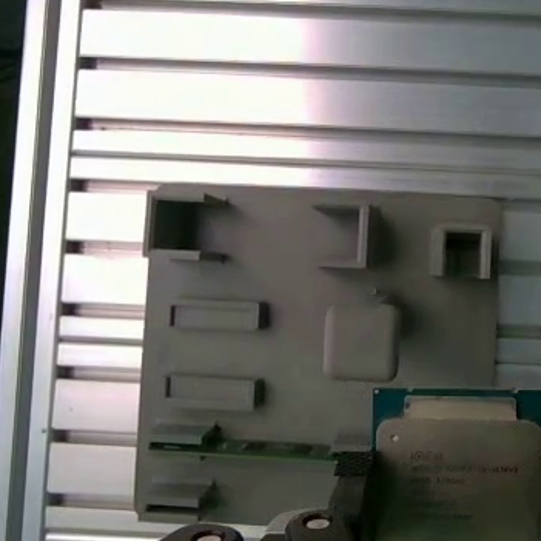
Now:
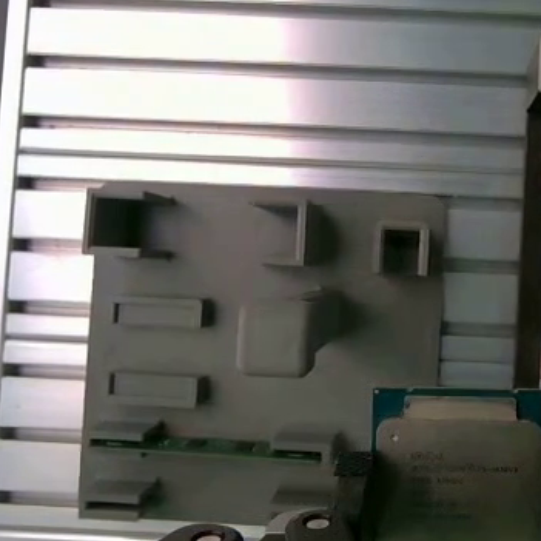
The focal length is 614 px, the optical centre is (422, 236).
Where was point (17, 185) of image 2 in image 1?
[70, 187]
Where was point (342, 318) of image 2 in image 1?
[403, 321]
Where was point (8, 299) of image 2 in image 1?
[61, 302]
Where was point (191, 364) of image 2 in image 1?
[248, 367]
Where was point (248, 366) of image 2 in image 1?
[336, 369]
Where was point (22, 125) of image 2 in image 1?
[74, 127]
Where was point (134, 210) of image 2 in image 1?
[190, 212]
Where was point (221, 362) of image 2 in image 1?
[278, 365]
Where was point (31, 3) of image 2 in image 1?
[83, 5]
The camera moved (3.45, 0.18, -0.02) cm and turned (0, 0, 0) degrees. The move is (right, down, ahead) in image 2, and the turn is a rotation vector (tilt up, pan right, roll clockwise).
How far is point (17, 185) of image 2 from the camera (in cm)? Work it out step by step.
Same point in image 1: (70, 187)
Lens distortion: too large to triangulate
Estimated depth ≈ 39.4 cm
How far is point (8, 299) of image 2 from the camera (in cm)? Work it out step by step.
Same point in image 1: (61, 302)
Lens distortion: too large to triangulate
Estimated depth ≈ 39.0 cm
